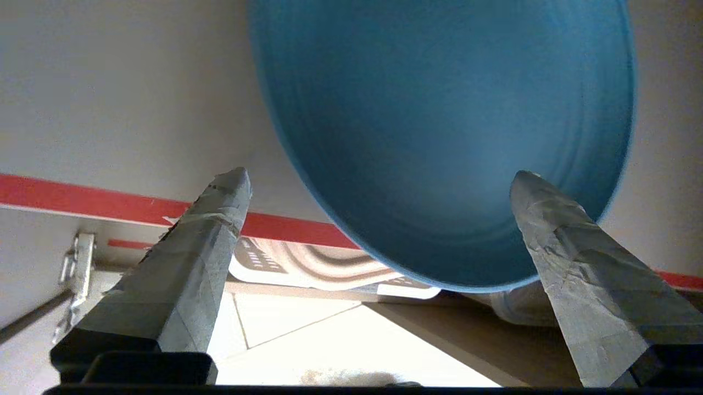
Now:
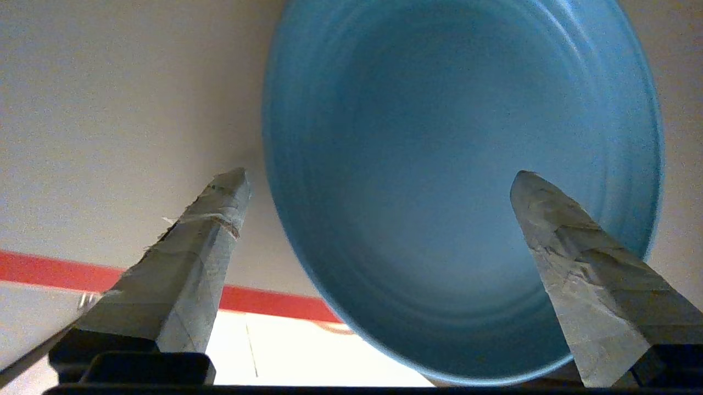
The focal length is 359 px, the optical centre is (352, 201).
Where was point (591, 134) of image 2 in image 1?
[568, 68]
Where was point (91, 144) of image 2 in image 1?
[85, 65]
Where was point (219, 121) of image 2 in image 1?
[213, 45]
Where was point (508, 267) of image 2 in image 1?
[496, 194]
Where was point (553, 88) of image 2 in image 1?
[533, 23]
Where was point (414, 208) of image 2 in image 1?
[407, 137]
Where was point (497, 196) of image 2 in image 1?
[484, 126]
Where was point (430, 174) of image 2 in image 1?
[420, 104]
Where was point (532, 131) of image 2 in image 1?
[514, 65]
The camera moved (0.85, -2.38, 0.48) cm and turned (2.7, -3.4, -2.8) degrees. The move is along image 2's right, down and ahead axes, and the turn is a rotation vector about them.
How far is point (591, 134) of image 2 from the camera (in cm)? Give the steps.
Same point in image 1: (568, 68)
Lens distortion: small
With the camera's turn undone = (568, 68) rotated by (-2.7, 3.4, 2.8) degrees = (600, 94)
Shift in y = 94 - 134 = -40 px
Pixels from centre = 94 - 201 = -107 px
Depth = (focal length × move down - pixels from centre × move ahead) / shift = (359 × (-2.38) - (-107) × 0.48) / (-40) = (-854.42 - (-51.36)) / (-40) = -803.06 / (-40) = 20.1 cm
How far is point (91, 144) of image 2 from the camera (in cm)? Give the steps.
Same point in image 1: (85, 65)
Lens distortion: small
With the camera's turn undone = (85, 65) rotated by (-2.7, 3.4, 2.8) degrees = (127, 77)
Shift in y = 77 - 144 = -67 px
Pixels from centre = 77 - 201 = -124 px
Depth = (focal length × move down - pixels from centre × move ahead) / shift = (359 × (-2.38) - (-124) × 0.48) / (-67) = (-854.42 - (-59.52)) / (-67) = -794.9 / (-67) = 11.9 cm
